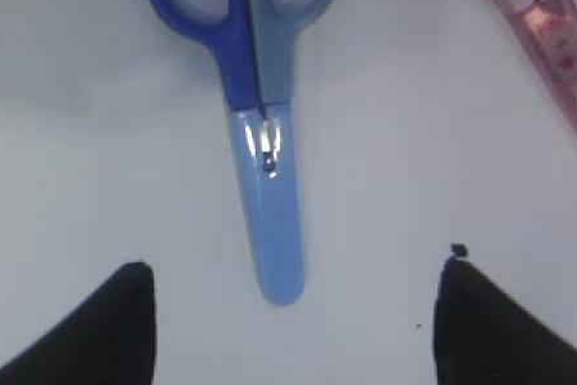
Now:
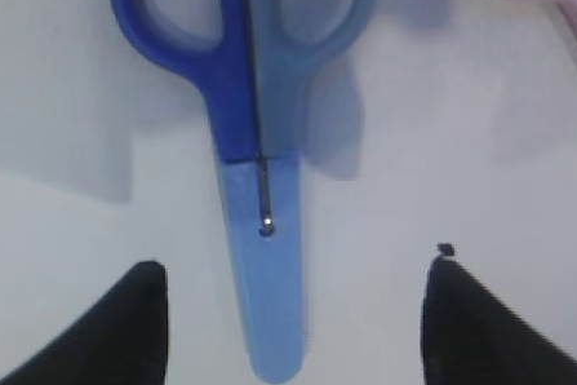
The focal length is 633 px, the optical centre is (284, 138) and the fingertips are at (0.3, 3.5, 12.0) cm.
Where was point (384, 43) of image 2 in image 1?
[349, 14]
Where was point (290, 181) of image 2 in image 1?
[285, 125]
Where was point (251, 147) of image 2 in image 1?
[253, 97]
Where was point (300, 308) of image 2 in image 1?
[298, 236]
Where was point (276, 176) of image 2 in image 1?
[274, 121]
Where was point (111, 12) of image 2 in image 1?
out of view
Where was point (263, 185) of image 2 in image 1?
[264, 129]
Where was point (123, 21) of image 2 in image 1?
[154, 0]
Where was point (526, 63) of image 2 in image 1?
[458, 25]
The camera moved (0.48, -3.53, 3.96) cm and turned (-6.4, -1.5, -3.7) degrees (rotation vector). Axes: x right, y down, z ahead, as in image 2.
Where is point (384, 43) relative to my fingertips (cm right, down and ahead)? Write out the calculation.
Same point in image 1: (349, 14)
Lens distortion: small
With the camera's turn undone = (349, 14) rotated by (6.4, 1.5, 3.7) degrees = (378, -57)
Shift in y = -57 - 43 = -100 px
Pixels from centre = -57 - 138 = -195 px
Depth = (focal length * move down - pixels from centre * move ahead) / shift = (633 * (-3.53) - (-195) * 3.96) / (-100) = (-2234.49 - (-772.2)) / (-100) = -1462.29 / (-100) = 14.6 cm
Right of the camera = (x - centre x) * depth / focal length = (384 - 284) * 14.6 / 633 = 2.3 cm
Down from the camera = (y - centre y) * depth / focal length = (43 - 138) * 14.6 / 633 = -2.2 cm
Offset = (right, down, depth) - fingertips = (2.3, -2.2, 14.6) - (0.3, 3.5, 12.0) = (2.0, -5.7, 2.6) cm
Between the fingers? no
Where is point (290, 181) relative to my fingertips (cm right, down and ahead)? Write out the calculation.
Same point in image 1: (285, 125)
Lens distortion: small
With the camera's turn undone = (285, 125) rotated by (6.4, 1.5, 3.7) degrees = (305, 54)
Shift in y = 54 - 181 = -127 px
Pixels from centre = 54 - 138 = -84 px
Depth = (focal length * move down - pixels from centre * move ahead) / shift = (633 * (-3.53) - (-84) * 3.96) / (-127) = (-2234.49 - (-332.64)) / (-127) = -1901.85 / (-127) = 15.0 cm
Right of the camera = (x - centre x) * depth / focal length = (290 - 284) * 15.0 / 633 = 0.1 cm
Down from the camera = (y - centre y) * depth / focal length = (181 - 138) * 15.0 / 633 = 1.0 cm
Offset = (right, down, depth) - fingertips = (0.1, 1.0, 15.0) - (0.3, 3.5, 12.0) = (-0.2, -2.5, 3.0) cm
Between the fingers? no
